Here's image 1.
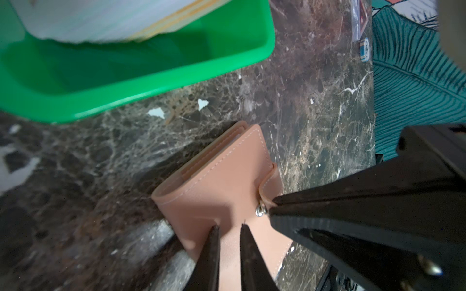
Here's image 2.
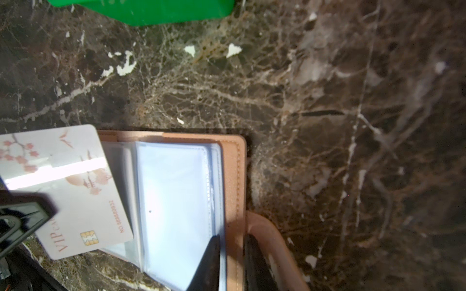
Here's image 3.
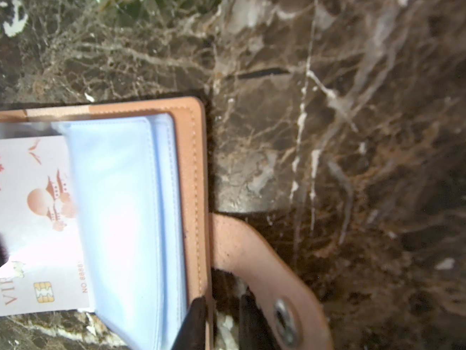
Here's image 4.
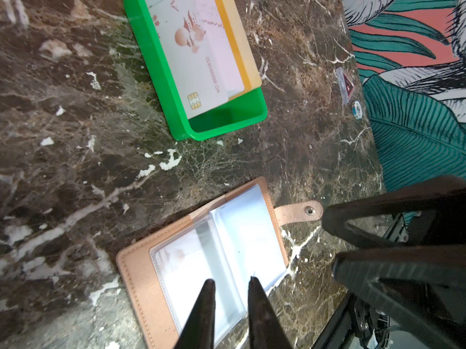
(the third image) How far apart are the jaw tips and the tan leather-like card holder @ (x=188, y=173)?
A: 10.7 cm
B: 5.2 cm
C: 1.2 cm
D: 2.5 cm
B: 5.2 cm
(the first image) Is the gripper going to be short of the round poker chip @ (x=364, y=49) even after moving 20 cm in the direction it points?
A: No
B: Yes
B: Yes
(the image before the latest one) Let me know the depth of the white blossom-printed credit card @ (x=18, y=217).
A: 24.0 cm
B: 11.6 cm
B: 11.6 cm
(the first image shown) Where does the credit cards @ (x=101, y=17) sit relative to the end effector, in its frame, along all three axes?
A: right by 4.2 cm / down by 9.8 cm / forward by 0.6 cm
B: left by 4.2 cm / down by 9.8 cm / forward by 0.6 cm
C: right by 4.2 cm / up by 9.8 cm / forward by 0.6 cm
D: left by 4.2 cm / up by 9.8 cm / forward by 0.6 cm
D: left by 4.2 cm / up by 9.8 cm / forward by 0.6 cm
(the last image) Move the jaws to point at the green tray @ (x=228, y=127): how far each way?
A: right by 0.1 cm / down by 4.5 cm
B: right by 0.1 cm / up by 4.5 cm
B: right by 0.1 cm / up by 4.5 cm
